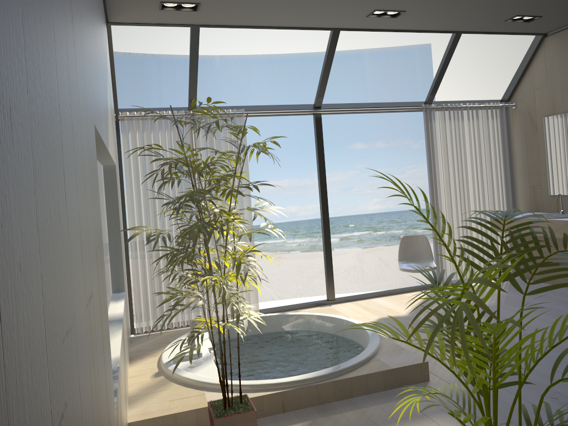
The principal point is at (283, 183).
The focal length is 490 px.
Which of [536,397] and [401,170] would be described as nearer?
[536,397]

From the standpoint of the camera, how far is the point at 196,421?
8.80 ft

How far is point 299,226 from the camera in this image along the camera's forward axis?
1577 cm

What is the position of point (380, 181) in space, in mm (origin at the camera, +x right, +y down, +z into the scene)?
(3119, -79, 15916)

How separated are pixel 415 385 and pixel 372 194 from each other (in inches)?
513

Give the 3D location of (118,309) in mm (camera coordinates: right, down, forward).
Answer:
(-1067, 813, 3163)

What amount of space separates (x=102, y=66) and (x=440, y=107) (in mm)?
4014

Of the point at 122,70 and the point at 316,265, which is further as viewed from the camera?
the point at 316,265

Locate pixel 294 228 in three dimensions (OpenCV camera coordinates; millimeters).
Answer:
(347, 1452, 15749)

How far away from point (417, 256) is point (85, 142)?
4.51 meters

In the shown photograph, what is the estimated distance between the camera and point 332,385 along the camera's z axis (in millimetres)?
2920

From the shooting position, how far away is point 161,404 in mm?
2777

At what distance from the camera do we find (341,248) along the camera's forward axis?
15876 millimetres

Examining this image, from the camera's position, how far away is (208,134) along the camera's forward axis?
4.86 metres

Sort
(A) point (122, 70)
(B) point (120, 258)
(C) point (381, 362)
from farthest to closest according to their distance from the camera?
(A) point (122, 70) → (B) point (120, 258) → (C) point (381, 362)

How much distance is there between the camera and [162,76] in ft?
48.6

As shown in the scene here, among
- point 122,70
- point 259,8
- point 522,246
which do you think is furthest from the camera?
point 122,70

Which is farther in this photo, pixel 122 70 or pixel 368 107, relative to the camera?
pixel 122 70

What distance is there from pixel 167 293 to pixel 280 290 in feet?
44.9

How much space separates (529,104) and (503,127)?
1.23 ft

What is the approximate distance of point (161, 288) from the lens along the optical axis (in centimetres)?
462

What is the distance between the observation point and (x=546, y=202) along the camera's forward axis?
5.56m

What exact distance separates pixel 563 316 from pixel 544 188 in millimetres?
1800
